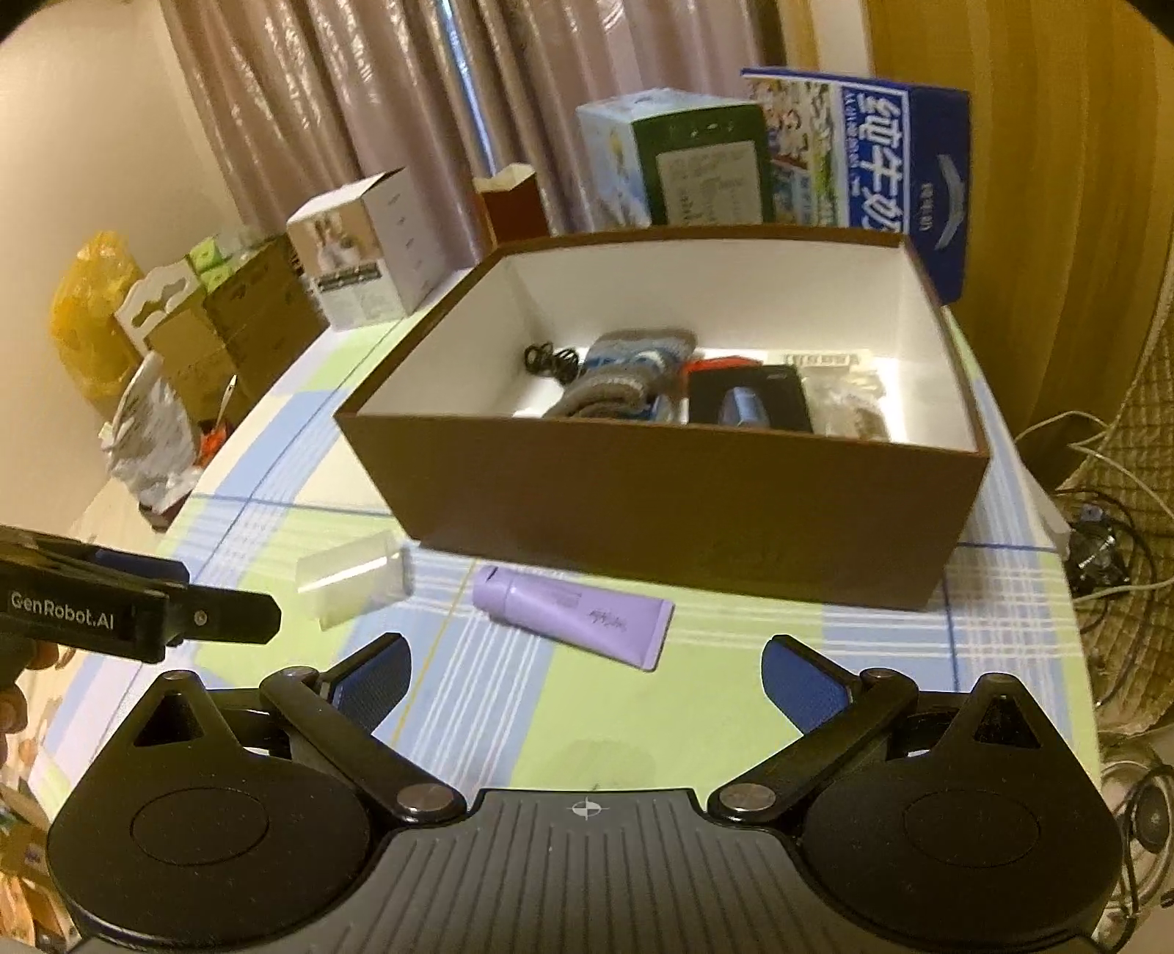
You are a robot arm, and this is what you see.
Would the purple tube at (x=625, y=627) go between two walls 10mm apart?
no
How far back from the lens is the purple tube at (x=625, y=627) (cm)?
Close to 29cm.
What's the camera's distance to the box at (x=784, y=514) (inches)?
I'd say 9in.
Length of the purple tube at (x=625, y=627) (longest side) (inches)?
That's around 4in.
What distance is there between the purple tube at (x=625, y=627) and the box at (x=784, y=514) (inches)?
Straight line: 4in.
